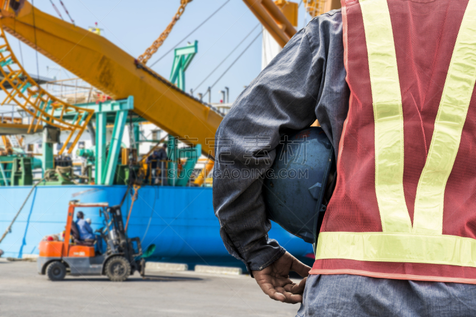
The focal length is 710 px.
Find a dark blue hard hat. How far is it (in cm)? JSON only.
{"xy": [300, 182], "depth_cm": 133.1}
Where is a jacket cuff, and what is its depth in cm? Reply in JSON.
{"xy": [254, 252], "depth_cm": 136.3}
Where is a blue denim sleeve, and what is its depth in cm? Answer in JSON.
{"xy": [265, 131], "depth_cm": 131.5}
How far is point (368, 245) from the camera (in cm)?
126.5
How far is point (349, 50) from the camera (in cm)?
130.4
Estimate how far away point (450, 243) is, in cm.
125.9
